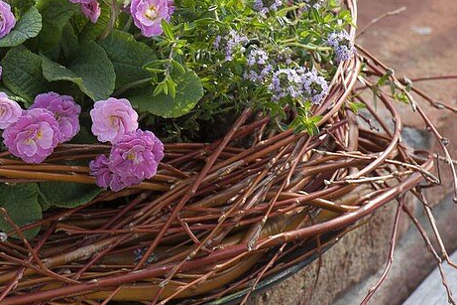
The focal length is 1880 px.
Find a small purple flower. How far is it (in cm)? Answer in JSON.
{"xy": [128, 161], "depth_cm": 101.7}
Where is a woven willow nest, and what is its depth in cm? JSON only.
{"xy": [75, 253], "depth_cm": 103.7}
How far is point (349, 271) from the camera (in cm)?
125.0
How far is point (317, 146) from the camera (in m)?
1.125
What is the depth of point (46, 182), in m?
1.043
